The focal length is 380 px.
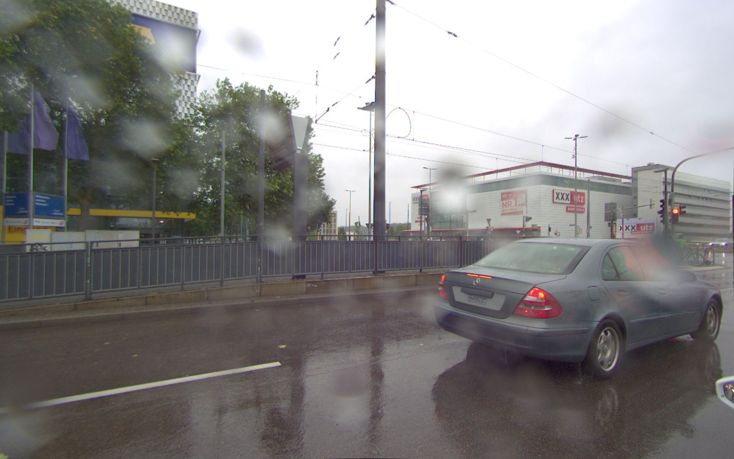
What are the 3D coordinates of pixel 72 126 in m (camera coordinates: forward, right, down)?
(27.82, -22.02, -7.51)

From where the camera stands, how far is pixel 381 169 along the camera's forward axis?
9792 mm

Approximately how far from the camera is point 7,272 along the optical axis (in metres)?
5.79

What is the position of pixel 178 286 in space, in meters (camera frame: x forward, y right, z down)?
(7.06, -3.59, 0.98)

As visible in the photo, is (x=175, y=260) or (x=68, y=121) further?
(x=68, y=121)

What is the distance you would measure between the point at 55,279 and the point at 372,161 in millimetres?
6821

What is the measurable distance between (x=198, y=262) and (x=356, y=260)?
345cm

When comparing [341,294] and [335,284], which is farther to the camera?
[335,284]

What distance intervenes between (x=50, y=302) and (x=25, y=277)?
1.74 ft

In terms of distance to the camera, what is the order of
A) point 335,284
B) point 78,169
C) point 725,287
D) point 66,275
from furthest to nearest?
1. point 78,169
2. point 725,287
3. point 335,284
4. point 66,275

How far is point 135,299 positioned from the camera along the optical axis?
652 centimetres

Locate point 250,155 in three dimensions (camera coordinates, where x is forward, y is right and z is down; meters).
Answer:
(36.40, -11.49, -7.15)

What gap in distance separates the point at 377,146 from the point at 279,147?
251 centimetres

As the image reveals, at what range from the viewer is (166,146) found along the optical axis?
28.9 m

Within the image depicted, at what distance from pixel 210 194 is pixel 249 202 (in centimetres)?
772

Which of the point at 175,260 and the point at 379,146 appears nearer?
the point at 175,260

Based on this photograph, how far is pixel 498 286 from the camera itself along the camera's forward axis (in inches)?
144

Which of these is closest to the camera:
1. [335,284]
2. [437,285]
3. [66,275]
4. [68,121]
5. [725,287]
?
[437,285]

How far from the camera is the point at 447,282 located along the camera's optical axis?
4.17 meters

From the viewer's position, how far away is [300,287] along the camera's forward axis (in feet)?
26.6

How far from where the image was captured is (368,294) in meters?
8.44

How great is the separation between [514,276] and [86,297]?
6658mm

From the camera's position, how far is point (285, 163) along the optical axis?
9339mm
